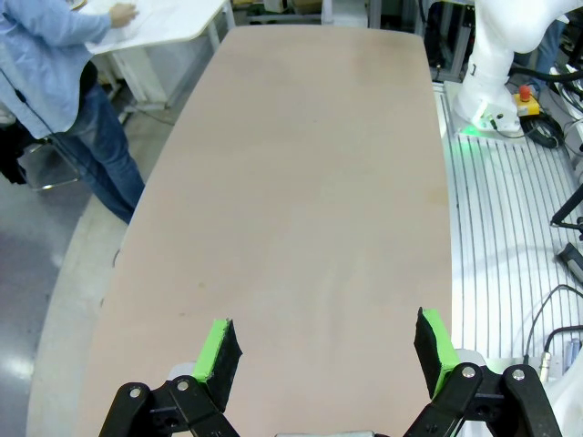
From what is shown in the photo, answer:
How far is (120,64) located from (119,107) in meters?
0.455

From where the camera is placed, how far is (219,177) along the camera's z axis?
2.095 feet

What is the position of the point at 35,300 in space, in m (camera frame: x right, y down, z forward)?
(-1.555, 0.461, 1.527)

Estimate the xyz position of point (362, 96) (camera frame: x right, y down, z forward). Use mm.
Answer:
(161, -296, 717)

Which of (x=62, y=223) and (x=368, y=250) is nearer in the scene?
(x=368, y=250)

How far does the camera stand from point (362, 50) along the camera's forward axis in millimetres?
812

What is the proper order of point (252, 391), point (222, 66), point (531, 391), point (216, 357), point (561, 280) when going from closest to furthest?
point (531, 391)
point (216, 357)
point (252, 391)
point (561, 280)
point (222, 66)

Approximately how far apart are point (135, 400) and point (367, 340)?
434 millimetres

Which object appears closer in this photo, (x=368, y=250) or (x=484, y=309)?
(x=368, y=250)

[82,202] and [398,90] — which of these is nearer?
[398,90]

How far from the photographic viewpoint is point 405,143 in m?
0.640

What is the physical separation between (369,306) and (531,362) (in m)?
0.390

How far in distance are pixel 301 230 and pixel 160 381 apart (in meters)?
0.346

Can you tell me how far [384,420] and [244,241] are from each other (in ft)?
1.208

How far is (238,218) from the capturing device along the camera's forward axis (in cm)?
58.9

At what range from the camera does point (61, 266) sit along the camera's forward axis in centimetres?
163.0

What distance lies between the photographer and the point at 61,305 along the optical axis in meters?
1.504

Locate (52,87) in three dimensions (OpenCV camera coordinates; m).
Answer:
(-0.714, -0.407, 0.737)

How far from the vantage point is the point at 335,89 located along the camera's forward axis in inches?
28.98

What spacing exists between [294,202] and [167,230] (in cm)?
24.5

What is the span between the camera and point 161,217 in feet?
1.992

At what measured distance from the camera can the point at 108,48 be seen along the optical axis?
3.414 feet

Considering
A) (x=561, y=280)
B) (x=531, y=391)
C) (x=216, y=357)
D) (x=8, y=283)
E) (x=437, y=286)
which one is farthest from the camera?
(x=8, y=283)
